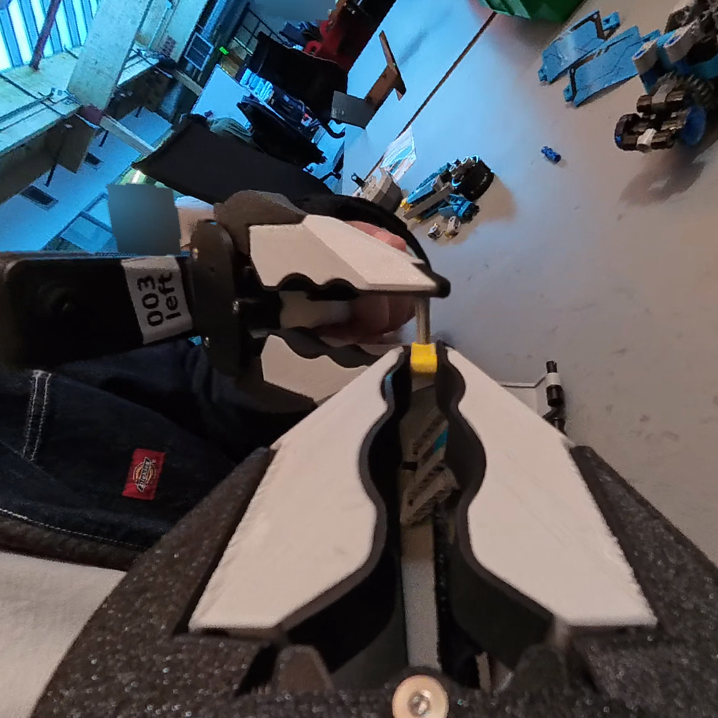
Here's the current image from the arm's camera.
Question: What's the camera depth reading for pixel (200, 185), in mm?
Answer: The camera is separated from pixel (200, 185) by 1219 millimeters.

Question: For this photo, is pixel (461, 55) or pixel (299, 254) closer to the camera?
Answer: Of pixel (461, 55) and pixel (299, 254), the lower depth value goes to pixel (299, 254).

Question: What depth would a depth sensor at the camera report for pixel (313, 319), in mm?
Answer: The distance between the lens and pixel (313, 319) is 237 millimeters.

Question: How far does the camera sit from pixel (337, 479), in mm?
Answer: Pixel (337, 479) has a depth from the camera of 87 millimeters.

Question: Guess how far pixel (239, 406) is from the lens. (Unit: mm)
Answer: From the viewpoint of this photo, pixel (239, 406) is 432 millimeters away.

